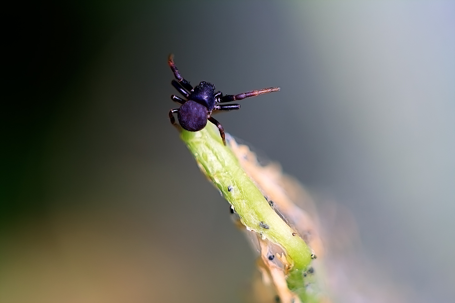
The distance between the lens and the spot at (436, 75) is 2.4 in.
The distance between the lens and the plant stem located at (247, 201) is 1.4 in.
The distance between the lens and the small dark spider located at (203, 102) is 1.7 in.
